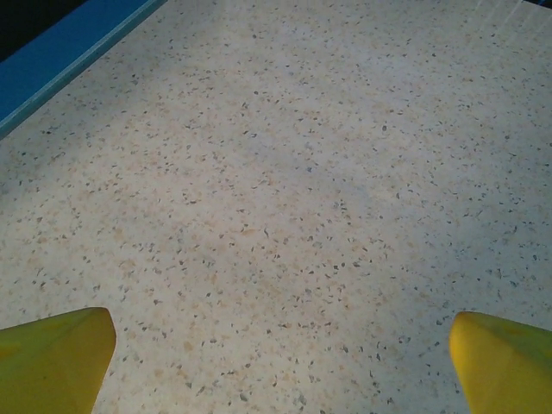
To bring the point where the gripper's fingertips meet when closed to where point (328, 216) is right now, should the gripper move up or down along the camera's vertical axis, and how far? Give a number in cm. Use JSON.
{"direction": "up", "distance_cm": 2.8}

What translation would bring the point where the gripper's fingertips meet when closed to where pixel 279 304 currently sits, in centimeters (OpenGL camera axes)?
(0.0, -1.8, -8.8)

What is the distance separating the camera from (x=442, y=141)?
0.245 meters

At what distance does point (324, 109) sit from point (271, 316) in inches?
6.11

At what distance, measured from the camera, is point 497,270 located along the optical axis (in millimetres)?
199

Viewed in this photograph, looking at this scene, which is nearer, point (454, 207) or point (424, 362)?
point (424, 362)

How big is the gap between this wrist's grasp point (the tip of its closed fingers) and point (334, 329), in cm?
9.3

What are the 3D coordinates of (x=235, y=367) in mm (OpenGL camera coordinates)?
(-20, -79, -164)

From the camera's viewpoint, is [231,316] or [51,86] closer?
[231,316]

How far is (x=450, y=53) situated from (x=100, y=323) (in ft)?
1.093

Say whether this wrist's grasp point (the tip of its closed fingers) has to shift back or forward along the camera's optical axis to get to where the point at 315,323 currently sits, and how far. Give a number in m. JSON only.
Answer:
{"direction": "forward", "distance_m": 0.084}

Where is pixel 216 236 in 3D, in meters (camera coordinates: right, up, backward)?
(-0.035, -0.018, -0.196)

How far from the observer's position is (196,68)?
0.864 feet

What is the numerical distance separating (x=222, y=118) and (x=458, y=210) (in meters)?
0.172

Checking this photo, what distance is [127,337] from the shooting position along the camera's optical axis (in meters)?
0.167

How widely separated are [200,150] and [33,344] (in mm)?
169

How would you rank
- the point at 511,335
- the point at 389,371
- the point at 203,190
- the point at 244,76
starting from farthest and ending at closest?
the point at 244,76 > the point at 203,190 > the point at 389,371 > the point at 511,335

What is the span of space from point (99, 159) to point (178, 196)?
60 mm

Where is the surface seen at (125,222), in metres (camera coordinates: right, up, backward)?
(-0.089, -0.010, -0.197)

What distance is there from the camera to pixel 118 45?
0.269 meters

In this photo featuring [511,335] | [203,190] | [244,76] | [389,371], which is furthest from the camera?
[244,76]

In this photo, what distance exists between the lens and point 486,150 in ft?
0.799

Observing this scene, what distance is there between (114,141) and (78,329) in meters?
0.173

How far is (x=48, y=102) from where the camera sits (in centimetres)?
23.6

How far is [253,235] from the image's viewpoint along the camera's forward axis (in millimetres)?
199

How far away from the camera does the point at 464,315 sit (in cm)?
8.7
